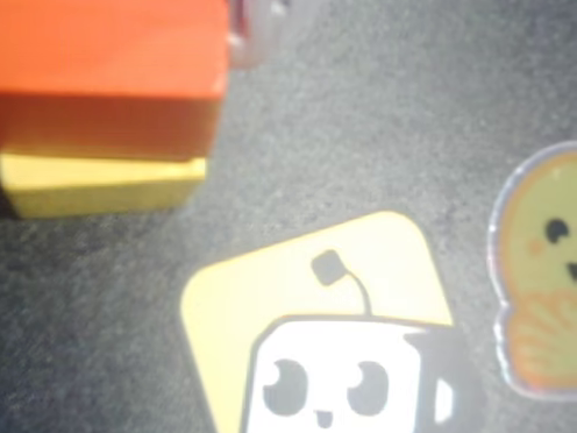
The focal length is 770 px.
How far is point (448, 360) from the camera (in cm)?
11.1
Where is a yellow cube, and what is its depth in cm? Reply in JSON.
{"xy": [100, 183], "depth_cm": 9.5}
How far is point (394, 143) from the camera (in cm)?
11.9
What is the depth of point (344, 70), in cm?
12.0
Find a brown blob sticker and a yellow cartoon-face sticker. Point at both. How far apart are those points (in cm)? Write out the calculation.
Brown blob sticker: pixel (541, 271), depth ≈ 11.6 cm
Yellow cartoon-face sticker: pixel (332, 341), depth ≈ 11.1 cm
Offset in the image plane ≈ 3.5 cm
Depth offset = 11.6 - 11.1 = 0.5 cm
Straight-line distance = √(offset in the image plane² + depth offset²) = √(3.5² + 0.5²) = 3.5 cm
